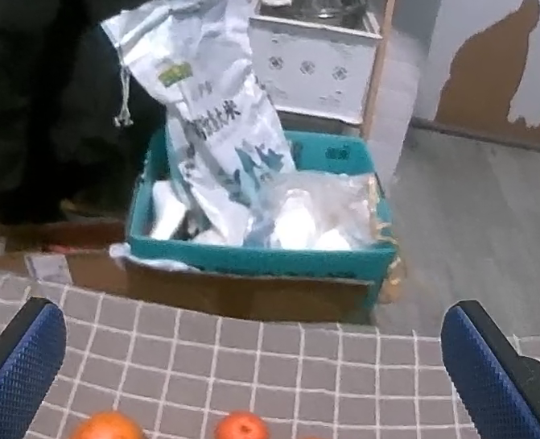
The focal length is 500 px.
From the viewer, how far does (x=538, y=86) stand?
5.200 ft

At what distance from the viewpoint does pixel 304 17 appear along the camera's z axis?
0.85 metres

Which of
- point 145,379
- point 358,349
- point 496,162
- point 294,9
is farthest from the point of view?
point 496,162

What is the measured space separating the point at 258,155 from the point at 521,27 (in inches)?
50.19

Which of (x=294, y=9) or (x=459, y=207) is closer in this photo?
(x=294, y=9)

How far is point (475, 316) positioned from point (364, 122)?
77.7 centimetres

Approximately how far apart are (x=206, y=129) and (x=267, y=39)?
23.2 centimetres

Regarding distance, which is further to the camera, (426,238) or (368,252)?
(426,238)

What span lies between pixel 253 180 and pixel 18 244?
52.8 cm

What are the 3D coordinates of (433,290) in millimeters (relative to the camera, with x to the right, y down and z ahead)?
(380, 170, 1112)

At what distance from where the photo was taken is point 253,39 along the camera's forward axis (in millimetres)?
766

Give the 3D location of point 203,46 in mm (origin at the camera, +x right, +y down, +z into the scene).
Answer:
(-91, -234, 641)

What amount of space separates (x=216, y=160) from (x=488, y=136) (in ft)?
4.67

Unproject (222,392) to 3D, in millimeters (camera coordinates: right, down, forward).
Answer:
(-43, 161, 441)

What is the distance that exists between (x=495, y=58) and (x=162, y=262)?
143.7 centimetres

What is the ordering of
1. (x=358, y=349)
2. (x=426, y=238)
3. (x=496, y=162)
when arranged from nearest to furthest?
1. (x=358, y=349)
2. (x=426, y=238)
3. (x=496, y=162)

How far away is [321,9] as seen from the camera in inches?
33.42

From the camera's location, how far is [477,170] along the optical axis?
1.55 m

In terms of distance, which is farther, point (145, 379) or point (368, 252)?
point (368, 252)

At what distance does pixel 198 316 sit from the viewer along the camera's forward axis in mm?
474

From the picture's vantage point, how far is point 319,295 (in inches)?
26.35

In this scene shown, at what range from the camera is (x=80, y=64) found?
0.69m

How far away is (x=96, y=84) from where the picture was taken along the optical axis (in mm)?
677
